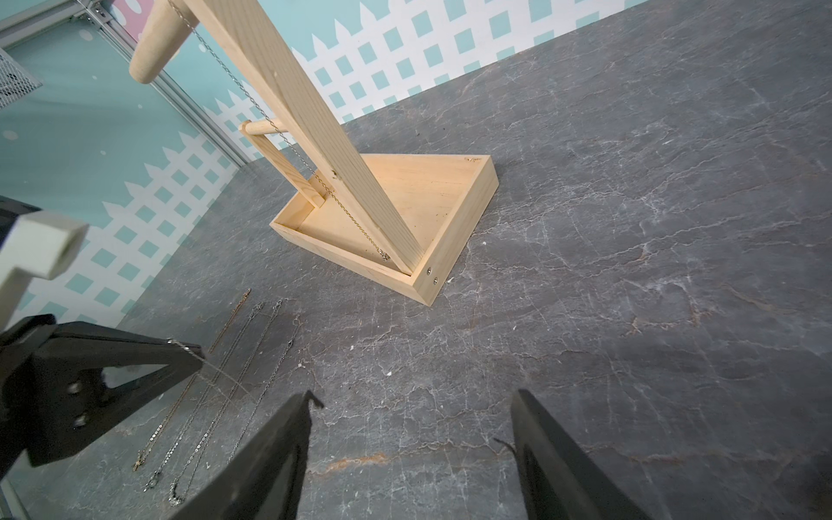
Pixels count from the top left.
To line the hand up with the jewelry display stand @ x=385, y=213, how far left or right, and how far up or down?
0.8 inches to the left and 0.6 inches up, then it's aligned.
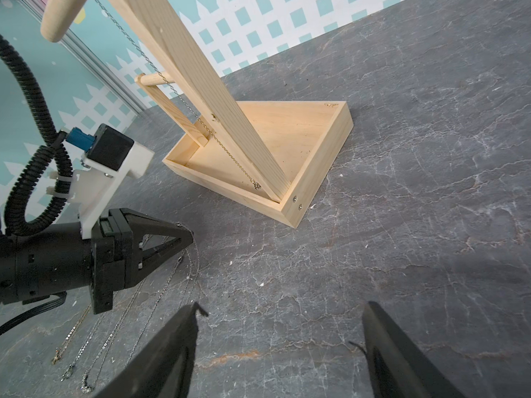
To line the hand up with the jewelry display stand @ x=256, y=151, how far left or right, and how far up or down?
0.8 inches to the left and 0.9 inches up, then it's aligned.
